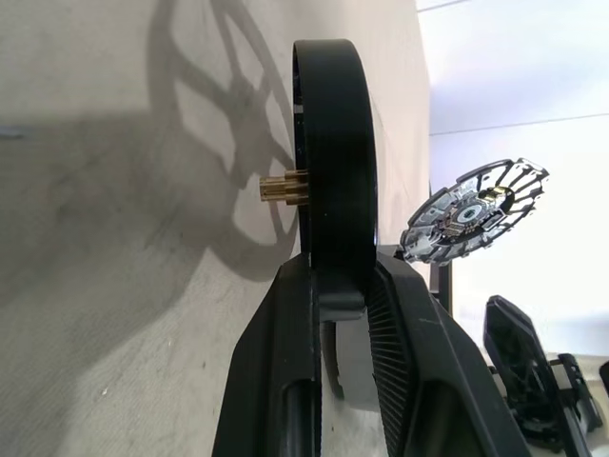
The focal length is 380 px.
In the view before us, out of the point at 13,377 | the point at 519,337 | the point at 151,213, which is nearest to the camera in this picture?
the point at 13,377

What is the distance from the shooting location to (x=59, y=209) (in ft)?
0.22

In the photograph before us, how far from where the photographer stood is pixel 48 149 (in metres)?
0.07

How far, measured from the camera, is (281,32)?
15.4cm

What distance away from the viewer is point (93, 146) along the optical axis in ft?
0.24

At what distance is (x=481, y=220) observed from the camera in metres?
0.22

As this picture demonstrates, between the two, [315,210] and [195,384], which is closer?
[315,210]

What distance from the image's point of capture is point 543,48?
0.66m

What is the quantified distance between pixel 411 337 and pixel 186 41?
9.4cm

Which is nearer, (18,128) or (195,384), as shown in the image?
(18,128)

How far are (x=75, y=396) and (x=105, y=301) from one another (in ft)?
0.06

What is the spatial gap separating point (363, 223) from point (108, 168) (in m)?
0.06

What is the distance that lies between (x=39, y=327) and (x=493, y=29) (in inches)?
30.35

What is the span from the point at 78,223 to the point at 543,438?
0.912 ft

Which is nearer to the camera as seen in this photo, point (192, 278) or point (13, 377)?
point (13, 377)

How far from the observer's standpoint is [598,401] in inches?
9.21

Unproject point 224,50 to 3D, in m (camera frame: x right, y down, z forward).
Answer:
(-0.025, -0.056, 0.116)

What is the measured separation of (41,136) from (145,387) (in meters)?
0.06

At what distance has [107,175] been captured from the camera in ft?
0.25

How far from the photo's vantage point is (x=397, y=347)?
65 millimetres

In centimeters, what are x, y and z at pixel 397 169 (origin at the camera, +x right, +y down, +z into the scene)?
(9.6, -6.2, 38.9)

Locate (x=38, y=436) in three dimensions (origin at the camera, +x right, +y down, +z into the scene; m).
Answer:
(-0.047, 0.036, 0.065)

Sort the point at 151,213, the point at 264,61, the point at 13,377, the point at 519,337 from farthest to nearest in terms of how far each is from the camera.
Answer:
the point at 519,337
the point at 264,61
the point at 151,213
the point at 13,377
